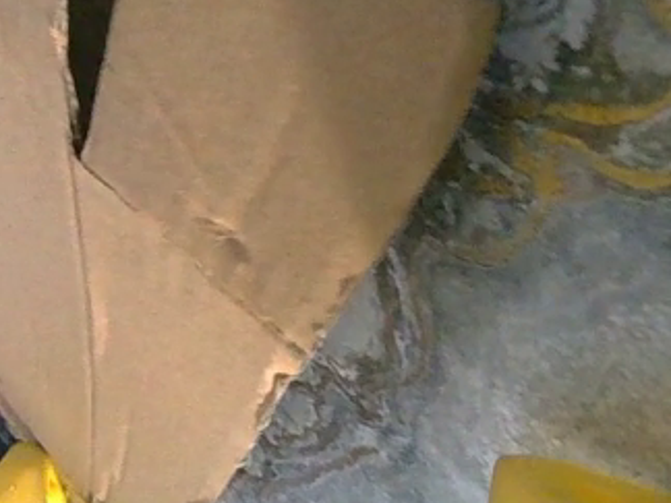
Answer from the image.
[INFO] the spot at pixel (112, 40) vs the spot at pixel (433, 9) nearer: the spot at pixel (433, 9)
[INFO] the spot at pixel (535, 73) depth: 6.8 cm
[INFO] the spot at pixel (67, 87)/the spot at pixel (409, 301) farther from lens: the spot at pixel (67, 87)
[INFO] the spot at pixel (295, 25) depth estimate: 8.0 cm
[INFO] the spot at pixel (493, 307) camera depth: 8.7 cm
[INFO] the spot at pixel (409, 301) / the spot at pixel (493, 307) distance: 1.3 cm
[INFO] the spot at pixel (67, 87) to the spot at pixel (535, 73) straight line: 8.3 cm
